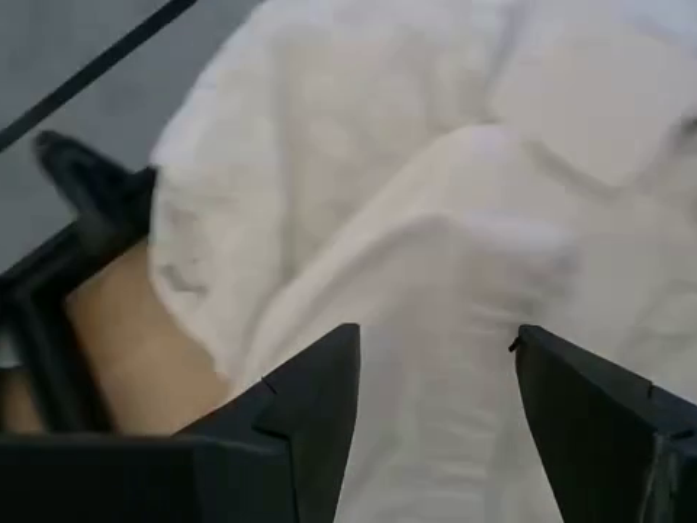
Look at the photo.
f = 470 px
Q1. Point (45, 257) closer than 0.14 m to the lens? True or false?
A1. False.

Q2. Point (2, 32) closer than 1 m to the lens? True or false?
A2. False.

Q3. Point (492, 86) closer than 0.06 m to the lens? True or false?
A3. False.

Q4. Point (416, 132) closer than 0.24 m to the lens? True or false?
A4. True.

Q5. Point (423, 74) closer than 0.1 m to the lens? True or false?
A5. False.

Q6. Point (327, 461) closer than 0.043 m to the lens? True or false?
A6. False.

